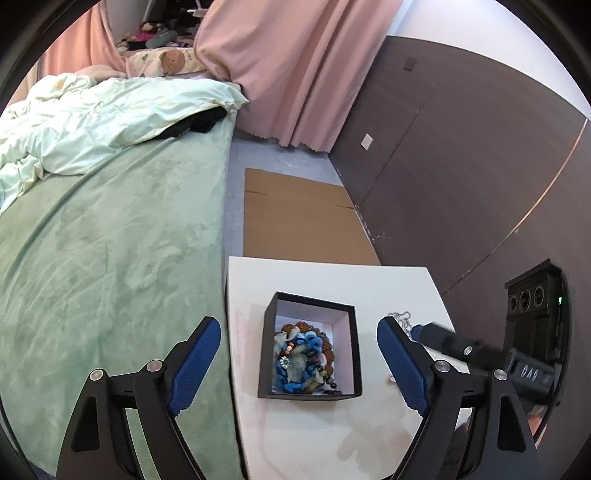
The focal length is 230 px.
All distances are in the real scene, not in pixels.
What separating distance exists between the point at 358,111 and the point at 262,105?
0.689 metres

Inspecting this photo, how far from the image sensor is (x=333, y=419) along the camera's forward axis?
9.19 inches

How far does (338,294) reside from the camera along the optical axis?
0.365 metres

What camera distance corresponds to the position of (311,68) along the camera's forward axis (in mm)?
1080

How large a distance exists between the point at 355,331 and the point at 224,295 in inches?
7.33

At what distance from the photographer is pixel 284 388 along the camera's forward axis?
216 mm

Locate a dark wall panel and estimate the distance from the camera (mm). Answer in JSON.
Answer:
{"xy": [462, 147], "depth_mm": 671}

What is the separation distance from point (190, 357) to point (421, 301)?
1.506 feet

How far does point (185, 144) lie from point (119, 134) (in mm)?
194

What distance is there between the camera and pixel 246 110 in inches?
50.52

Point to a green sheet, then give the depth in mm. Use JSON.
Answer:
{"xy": [111, 258], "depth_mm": 256}

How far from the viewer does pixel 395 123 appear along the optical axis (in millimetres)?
1037

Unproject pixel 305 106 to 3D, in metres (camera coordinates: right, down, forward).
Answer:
(0.057, -1.041, 1.333)

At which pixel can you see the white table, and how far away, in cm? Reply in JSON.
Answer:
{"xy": [332, 281], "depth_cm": 37.9}

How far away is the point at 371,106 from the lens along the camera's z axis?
122.3cm

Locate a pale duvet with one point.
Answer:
(92, 122)

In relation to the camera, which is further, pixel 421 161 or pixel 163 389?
pixel 421 161

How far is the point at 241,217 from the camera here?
103.9cm

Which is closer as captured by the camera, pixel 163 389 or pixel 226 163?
pixel 163 389

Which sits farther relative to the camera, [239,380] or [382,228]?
[382,228]

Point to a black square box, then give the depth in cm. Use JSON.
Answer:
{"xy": [269, 345], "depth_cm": 22.9}

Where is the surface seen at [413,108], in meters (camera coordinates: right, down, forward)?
(0.614, -0.787, 0.897)
